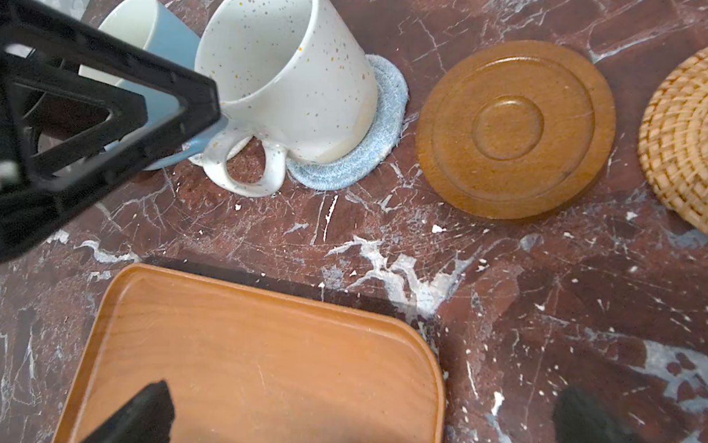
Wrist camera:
1. How far from the surface at 370,117 is the surface at 520,39? Answer in a sentence.
A straight line from the surface at 520,39 to the surface at 370,117 would be 10.9cm long.
2. From where the camera is, is the surface at 185,335 the more distant one compared to the surface at 470,126?
yes
3. Range to the surface at 370,117? Answer in a sentence.
The camera is separated from the surface at 370,117 by 25.6cm.
4. More than 77cm between the camera and the surface at 129,362?
no
